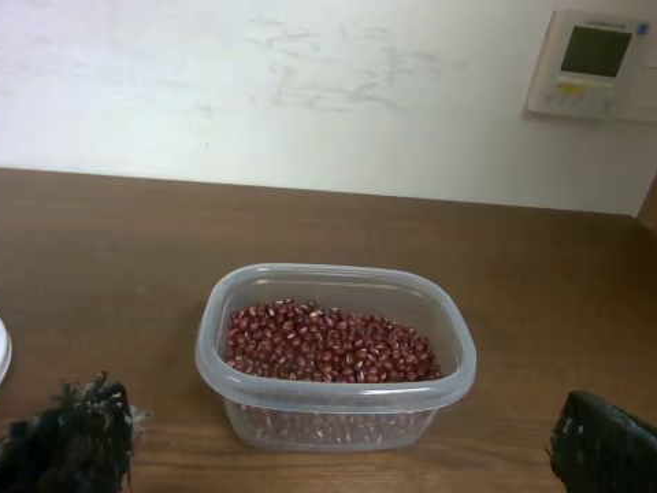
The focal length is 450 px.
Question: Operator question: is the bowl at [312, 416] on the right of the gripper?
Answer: nope

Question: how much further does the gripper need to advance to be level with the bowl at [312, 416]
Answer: 11.0 cm

